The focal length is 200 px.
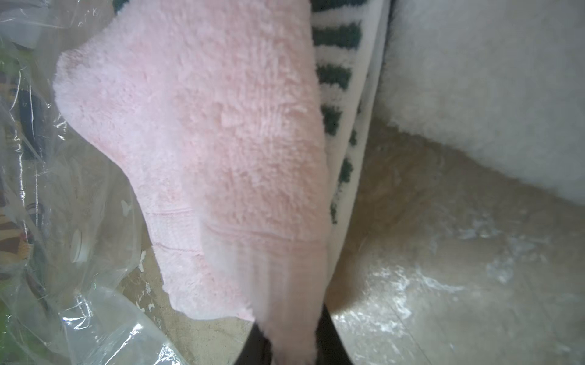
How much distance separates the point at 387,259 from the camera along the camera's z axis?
12.0 centimetres

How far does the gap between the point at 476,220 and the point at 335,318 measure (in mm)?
83

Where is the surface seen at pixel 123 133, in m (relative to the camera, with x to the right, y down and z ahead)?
(-0.088, -0.024, 0.108)

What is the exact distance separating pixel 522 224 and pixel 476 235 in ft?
0.06

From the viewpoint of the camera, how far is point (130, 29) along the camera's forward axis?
0.08 metres

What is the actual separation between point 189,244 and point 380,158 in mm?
121

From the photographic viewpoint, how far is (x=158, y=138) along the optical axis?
0.317ft

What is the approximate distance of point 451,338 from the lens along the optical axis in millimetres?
109

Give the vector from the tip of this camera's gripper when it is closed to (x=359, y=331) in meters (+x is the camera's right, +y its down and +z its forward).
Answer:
(0.044, 0.039, 0.037)

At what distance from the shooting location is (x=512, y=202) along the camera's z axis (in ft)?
0.30

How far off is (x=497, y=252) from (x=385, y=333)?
73 millimetres

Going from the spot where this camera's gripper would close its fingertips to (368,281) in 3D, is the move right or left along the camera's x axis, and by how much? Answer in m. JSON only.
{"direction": "right", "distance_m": 0.047}

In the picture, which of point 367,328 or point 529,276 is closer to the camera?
point 529,276

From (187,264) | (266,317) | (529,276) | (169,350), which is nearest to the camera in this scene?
(266,317)

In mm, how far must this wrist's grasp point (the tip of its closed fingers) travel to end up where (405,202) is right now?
76

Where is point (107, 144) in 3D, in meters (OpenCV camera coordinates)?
(-0.105, -0.020, 0.118)

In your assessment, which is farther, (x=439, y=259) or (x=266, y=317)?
(x=439, y=259)

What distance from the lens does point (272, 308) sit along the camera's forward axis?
0.208 feet

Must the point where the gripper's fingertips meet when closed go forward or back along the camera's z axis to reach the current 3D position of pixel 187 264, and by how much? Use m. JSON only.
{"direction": "forward", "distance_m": 0.034}

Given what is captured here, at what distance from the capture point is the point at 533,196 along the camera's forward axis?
3.51 inches

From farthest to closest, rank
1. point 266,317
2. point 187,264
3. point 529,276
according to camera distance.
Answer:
point 187,264
point 529,276
point 266,317

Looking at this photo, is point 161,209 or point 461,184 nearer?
point 461,184

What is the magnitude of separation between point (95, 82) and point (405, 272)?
183mm

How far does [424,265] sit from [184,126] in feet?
0.43

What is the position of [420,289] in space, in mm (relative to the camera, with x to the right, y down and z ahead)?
(72, 55, 113)

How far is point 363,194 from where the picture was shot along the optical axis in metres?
0.12

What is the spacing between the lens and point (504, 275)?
9.6 centimetres
